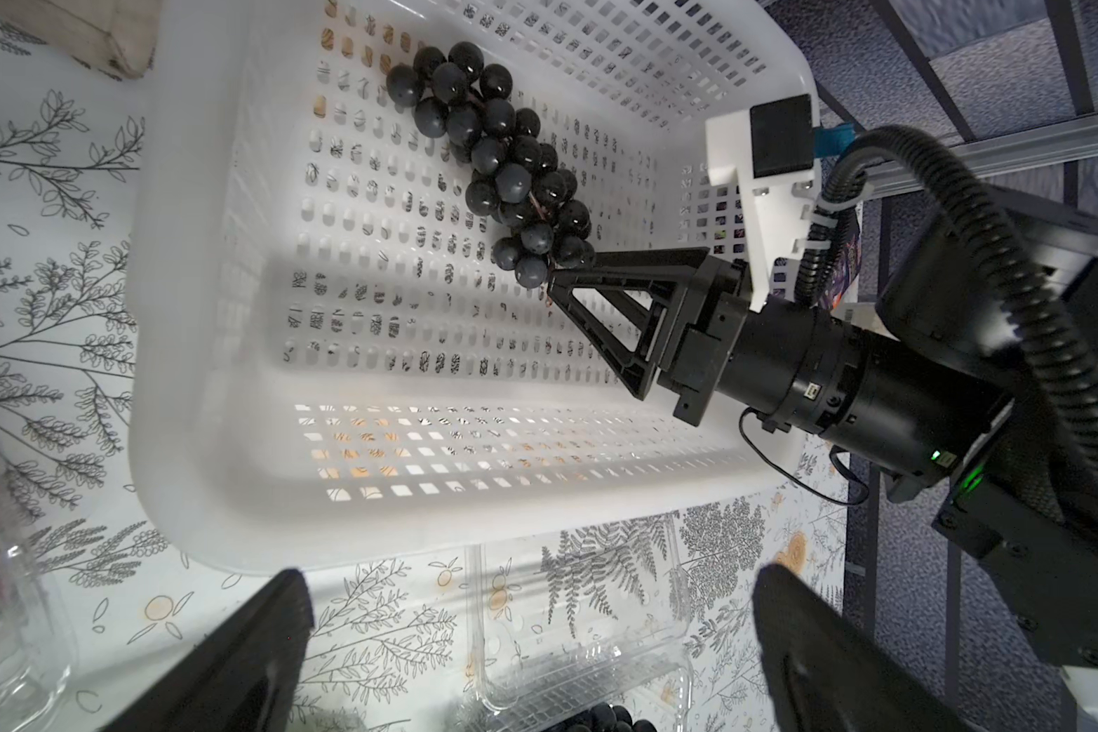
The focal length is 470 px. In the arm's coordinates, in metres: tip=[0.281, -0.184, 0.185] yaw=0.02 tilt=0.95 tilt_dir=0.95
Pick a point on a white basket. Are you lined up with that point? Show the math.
White basket: pixel (431, 419)
Spot straight below the gripper: (364, 529)
Error right in the image ≈ 0.055 m
Error up in the image ≈ 0.038 m
Image right, in the arm's axes = (cos(yaw), sin(yaw)) = (cos(0.02), sin(0.02)) = (1.000, 0.020)
Image up, in the arm's axes = (-sin(yaw), cos(yaw)) = (-0.020, 1.000)
Move = error right · image right + error up · image up = 0.055 · (1.000, 0.020) + 0.038 · (-0.020, 1.000) = (0.054, 0.039) m
New position = tip + move = (0.281, -0.184) + (0.054, 0.039) = (0.335, -0.145) m
Distance to move = √(0.054² + 0.039²) = 0.067 m
Lined up (within 0.02 m)? 0.067 ≥ 0.02, so no
